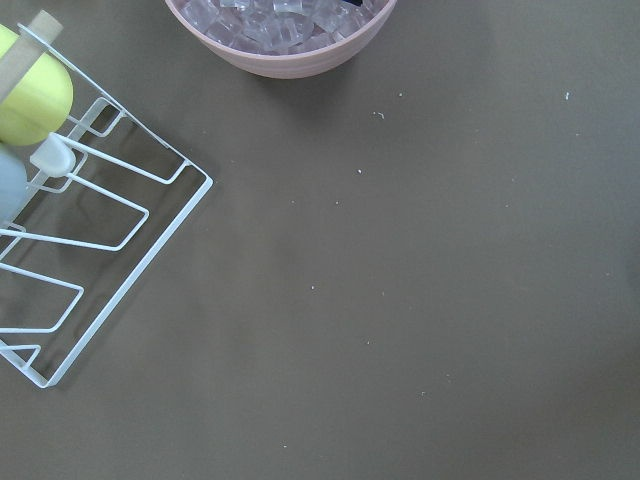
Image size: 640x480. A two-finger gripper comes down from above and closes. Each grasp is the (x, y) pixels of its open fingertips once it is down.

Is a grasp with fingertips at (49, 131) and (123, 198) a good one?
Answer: Yes

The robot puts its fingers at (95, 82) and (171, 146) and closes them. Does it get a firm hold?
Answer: No

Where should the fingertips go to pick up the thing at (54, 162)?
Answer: [[68, 198], [89, 134]]

